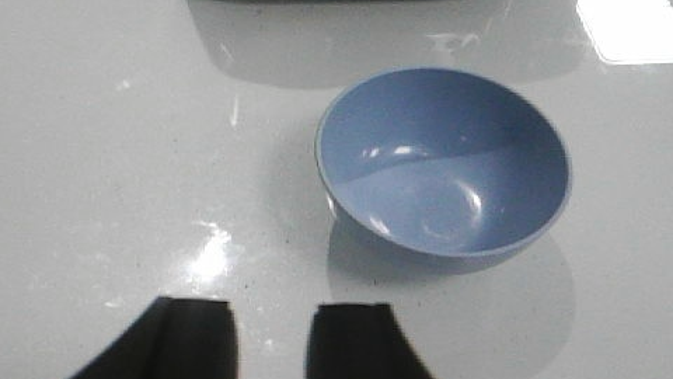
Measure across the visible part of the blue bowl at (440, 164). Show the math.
Real size ~ 13.3 cm
Edge pixels: (325, 114), (559, 214)
Apparent size = sqrt((559 - 325)**2 + (214 - 114)**2) = 254 px
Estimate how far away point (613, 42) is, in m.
0.510
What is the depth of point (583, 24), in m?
0.522
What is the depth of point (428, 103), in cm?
42.0
